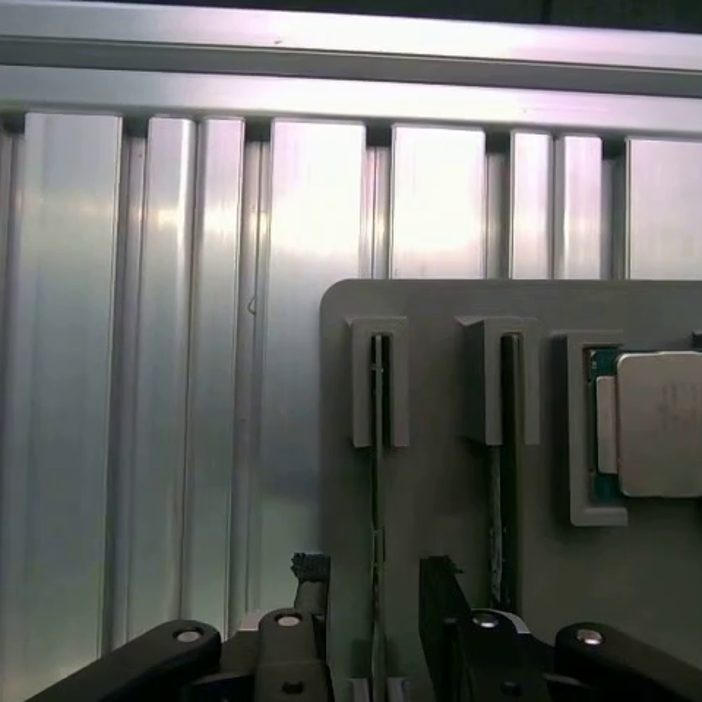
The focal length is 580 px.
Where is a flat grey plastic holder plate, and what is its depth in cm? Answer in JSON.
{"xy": [442, 499], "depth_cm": 17.8}
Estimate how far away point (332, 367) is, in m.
0.180
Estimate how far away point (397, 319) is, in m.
0.158
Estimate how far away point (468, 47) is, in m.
0.192
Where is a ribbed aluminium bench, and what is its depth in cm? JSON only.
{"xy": [70, 410], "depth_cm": 18.3}
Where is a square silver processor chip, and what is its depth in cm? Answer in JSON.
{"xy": [674, 426], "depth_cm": 16.8}
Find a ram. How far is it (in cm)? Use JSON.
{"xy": [378, 505], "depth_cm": 15.9}
